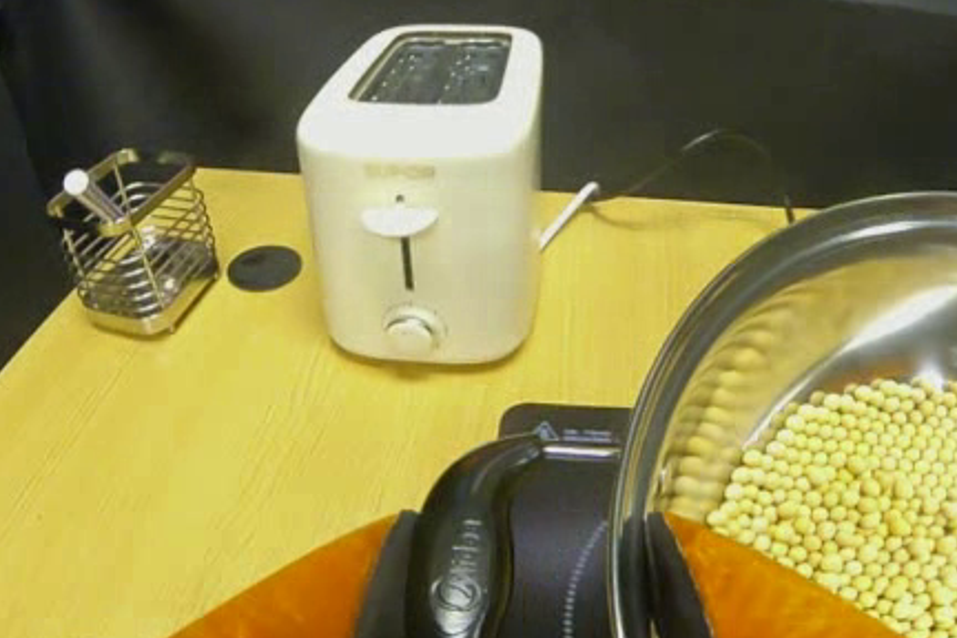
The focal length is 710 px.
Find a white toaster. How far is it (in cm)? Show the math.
Location: (415, 136)
Edge pixels: (307, 190), (535, 195)
Size in pixels = √((535 - 307)² + (195 - 190)²) = 228 px
Physical size ≈ 11.0 cm
Distance = focal length · physical size / size in pixels = 710 · 11.0 / 228 = 34.3 cm
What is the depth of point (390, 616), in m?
0.101
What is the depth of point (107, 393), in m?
0.328
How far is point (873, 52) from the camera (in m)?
0.611
